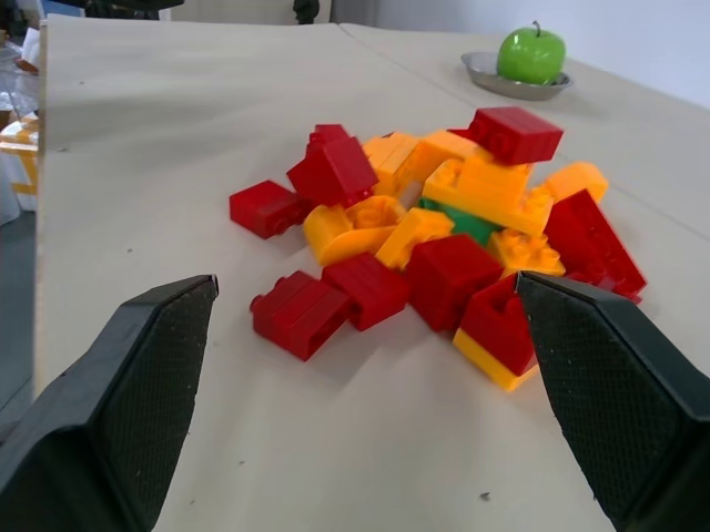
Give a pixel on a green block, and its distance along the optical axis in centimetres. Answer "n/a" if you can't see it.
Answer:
(460, 222), 22.5 centimetres
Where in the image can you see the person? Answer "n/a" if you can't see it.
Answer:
n/a
